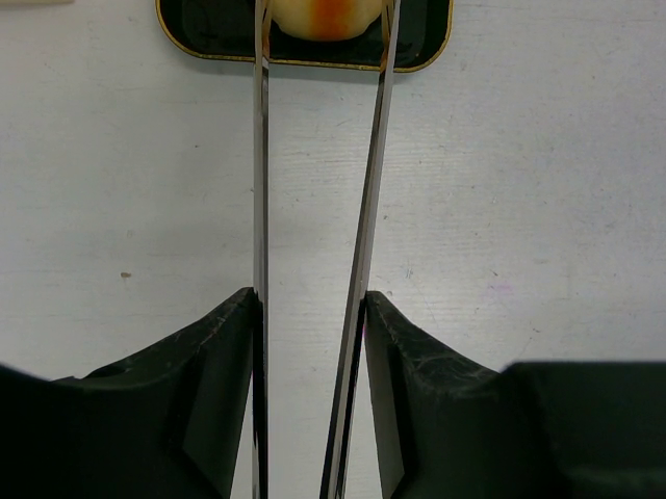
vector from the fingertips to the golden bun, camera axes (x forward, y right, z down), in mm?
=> (82, 5, -153)
